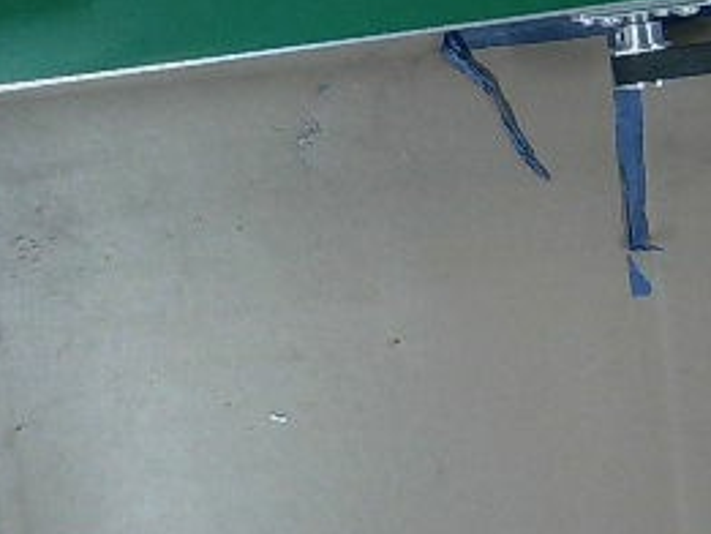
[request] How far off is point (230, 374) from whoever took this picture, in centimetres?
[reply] Around 48.6 cm
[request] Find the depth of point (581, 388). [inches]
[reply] Around 18.6 in
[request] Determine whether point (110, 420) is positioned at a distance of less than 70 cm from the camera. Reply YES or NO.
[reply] YES
